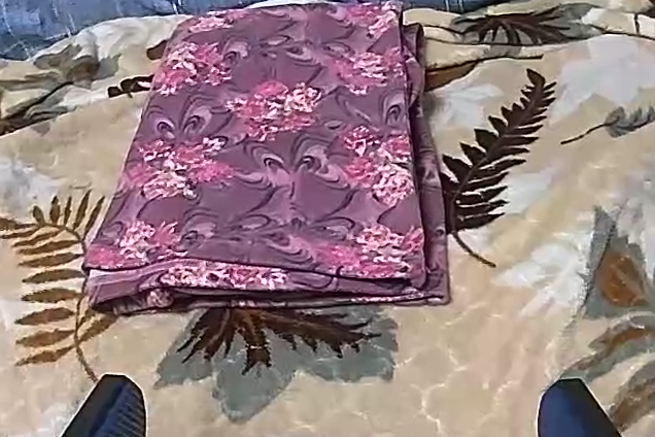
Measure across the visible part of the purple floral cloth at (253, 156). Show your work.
Actual size ≈ 22.1 cm
Opposite edges: (125, 161), (434, 151)
Size in the image = sqrt((434 - 125)^2 + (161 - 151)^2) = 309 px
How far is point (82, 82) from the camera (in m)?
0.592
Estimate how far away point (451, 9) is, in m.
0.598
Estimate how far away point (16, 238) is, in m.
0.457
